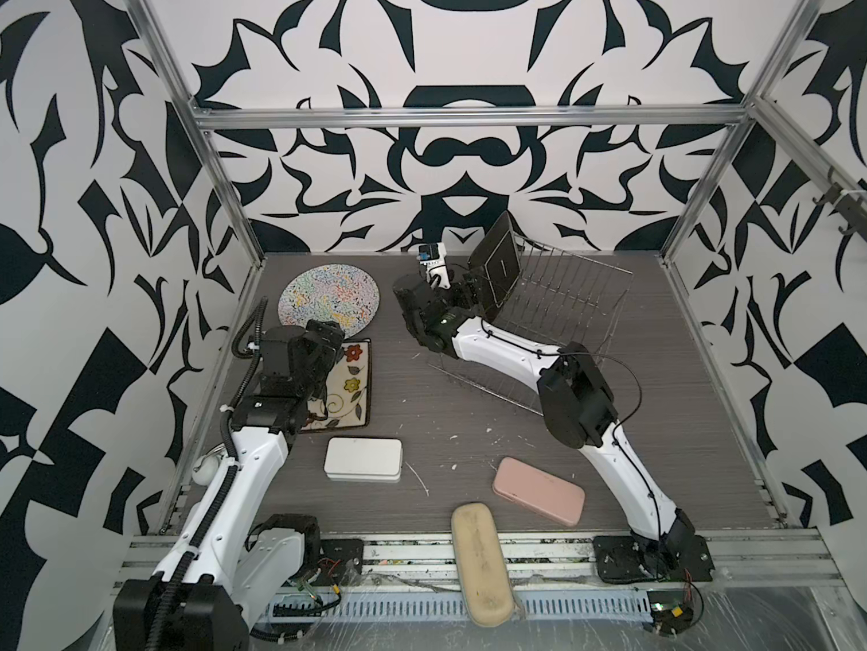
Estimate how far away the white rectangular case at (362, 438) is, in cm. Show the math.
True span ≈ 14.5 cm
Opposite edges: (324, 440), (399, 436)
Apparent span = √((399 - 324)² + (440 - 436)²) = 75 px
Focal length ≈ 430 px
Distance from the camera = focal length · true span / apparent span = 430 · 14.5 / 75 = 83.1 cm
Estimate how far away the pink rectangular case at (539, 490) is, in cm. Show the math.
True span ≈ 17.0 cm
Opposite edges: (494, 473), (584, 507)
Apparent span = √((584 - 494)² + (507 - 473)²) = 96 px
Distance from the camera = focal length · true span / apparent span = 430 · 17.0 / 96 = 76.1 cm
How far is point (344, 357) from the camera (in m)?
0.988
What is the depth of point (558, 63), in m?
0.893
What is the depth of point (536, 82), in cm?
91.9
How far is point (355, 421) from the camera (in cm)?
88.7
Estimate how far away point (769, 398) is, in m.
0.906
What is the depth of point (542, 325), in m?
1.037
